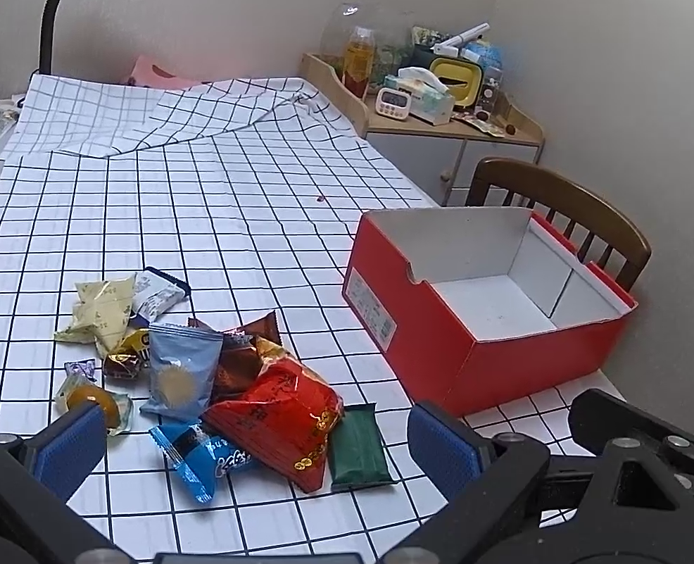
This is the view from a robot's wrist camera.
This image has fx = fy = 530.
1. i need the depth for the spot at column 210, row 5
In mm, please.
approximately 1089 mm
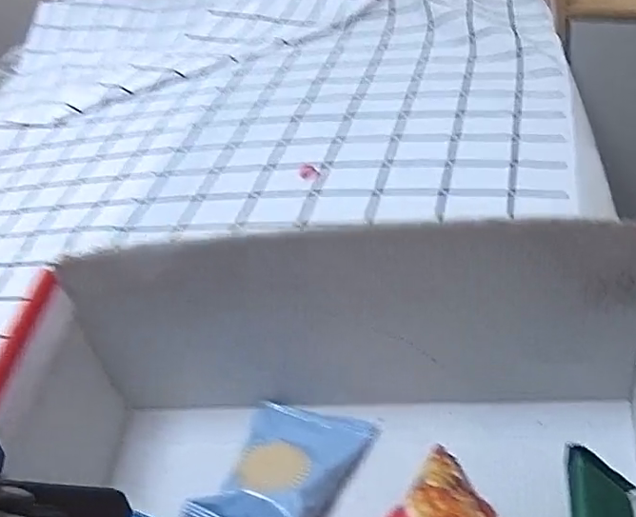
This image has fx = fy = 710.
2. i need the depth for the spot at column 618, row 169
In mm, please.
approximately 771 mm
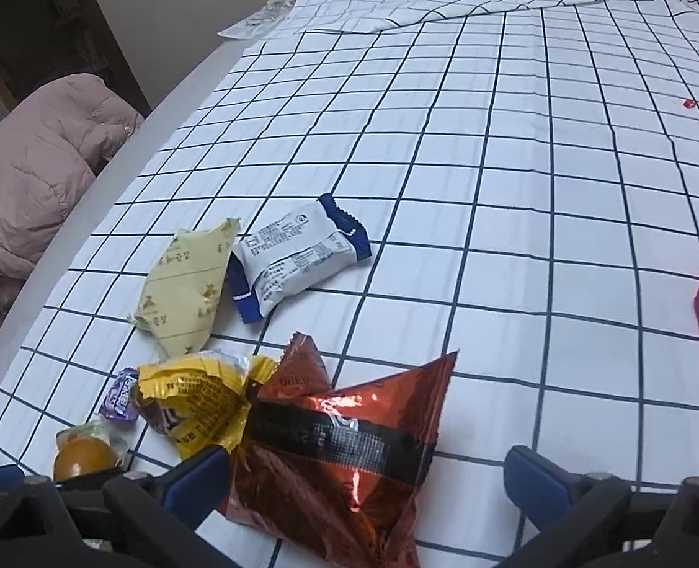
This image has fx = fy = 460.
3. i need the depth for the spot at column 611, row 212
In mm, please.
approximately 243 mm
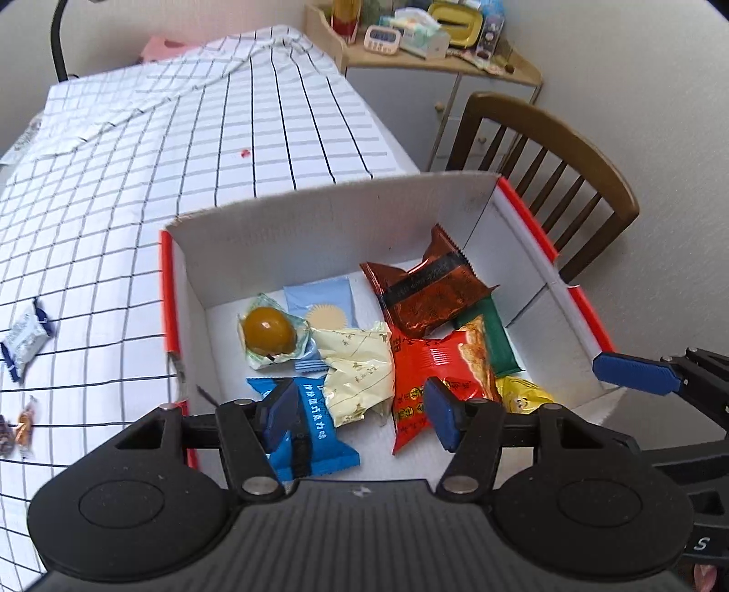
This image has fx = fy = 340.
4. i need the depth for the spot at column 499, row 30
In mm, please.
approximately 681 mm
